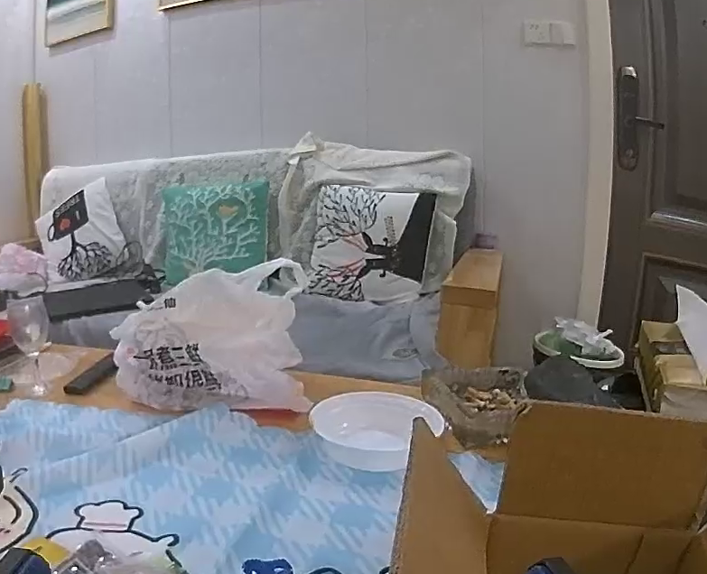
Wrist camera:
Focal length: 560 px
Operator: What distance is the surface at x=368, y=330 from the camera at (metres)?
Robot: 1.422 m, roughly.
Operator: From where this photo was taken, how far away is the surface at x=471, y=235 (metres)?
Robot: About 1.813 m from the camera.
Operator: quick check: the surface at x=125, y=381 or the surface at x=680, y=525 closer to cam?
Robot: The surface at x=680, y=525 is the nearer one.
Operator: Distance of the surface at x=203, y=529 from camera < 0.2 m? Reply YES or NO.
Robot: NO.
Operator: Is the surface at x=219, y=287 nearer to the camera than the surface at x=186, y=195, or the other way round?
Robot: The surface at x=219, y=287 is closer to the camera.
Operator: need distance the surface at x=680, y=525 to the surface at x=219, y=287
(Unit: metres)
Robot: approx 0.515 m
